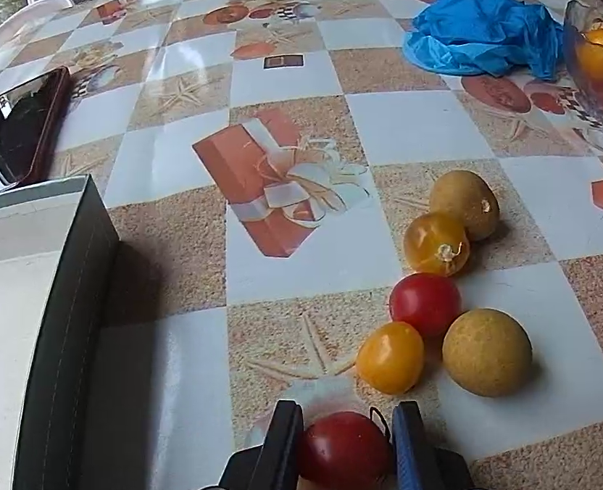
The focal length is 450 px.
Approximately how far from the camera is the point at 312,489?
11.2 cm

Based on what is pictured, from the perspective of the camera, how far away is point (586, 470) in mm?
103

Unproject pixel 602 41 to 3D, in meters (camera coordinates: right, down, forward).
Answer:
(0.172, -0.129, 0.202)

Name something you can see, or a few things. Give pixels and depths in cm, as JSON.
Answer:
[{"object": "worktop", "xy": [517, 183], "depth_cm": 18.9}, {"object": "yellow fruit", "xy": [391, 356], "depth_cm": 12.0}, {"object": "small red fruit", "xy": [345, 452], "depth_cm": 9.9}]

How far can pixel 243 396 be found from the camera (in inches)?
5.21

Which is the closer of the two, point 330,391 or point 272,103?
point 330,391

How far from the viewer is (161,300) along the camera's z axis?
0.16 meters

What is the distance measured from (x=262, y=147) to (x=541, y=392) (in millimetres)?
164

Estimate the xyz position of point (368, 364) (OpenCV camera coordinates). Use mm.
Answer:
(19, 34, 123)

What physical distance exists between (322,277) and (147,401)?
0.07 meters

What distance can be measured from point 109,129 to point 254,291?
16.2 centimetres

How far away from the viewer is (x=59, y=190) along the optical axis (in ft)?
0.53

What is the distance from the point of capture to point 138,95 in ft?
0.90

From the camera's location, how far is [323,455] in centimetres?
10.0

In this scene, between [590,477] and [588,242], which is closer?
[590,477]

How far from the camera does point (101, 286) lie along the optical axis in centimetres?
16.2

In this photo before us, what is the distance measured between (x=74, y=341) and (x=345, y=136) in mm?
154

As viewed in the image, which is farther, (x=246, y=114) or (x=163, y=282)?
(x=246, y=114)
